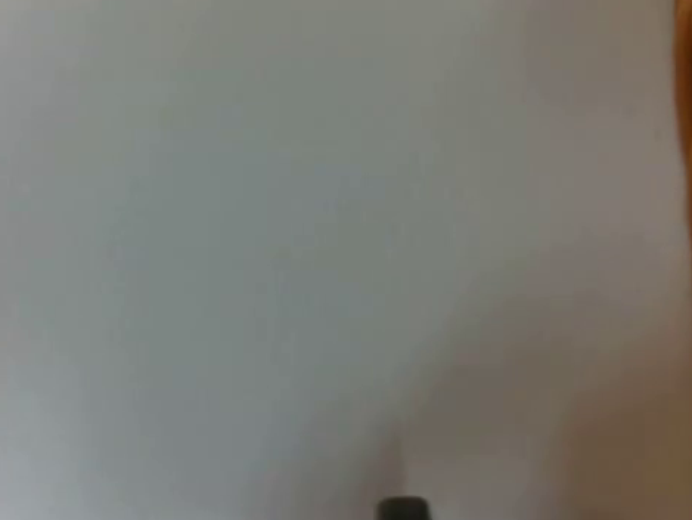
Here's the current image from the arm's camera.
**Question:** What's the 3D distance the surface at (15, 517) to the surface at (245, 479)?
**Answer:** 3.3 centimetres

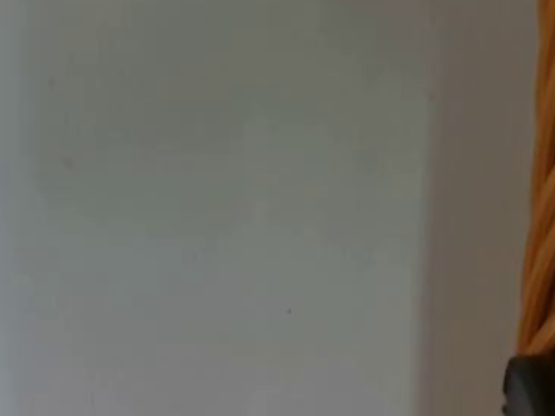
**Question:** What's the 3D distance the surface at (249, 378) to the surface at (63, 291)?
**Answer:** 4.8 centimetres

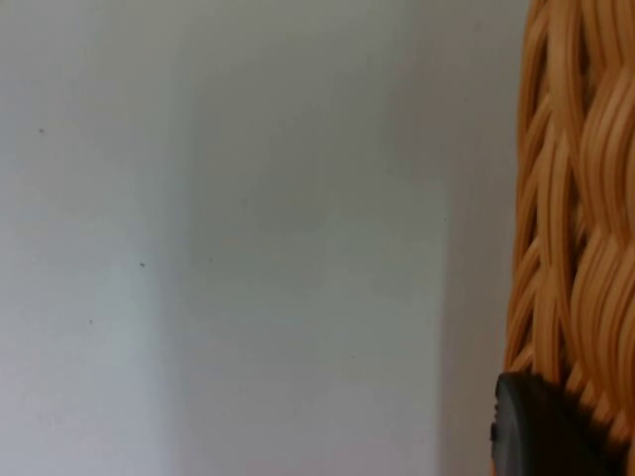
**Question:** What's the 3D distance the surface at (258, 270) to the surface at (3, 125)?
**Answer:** 7.7 centimetres

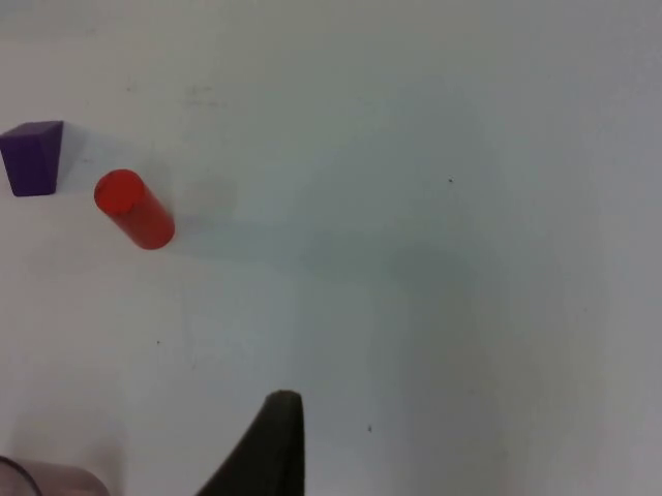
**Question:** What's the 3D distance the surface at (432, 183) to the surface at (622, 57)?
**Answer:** 16.7 centimetres

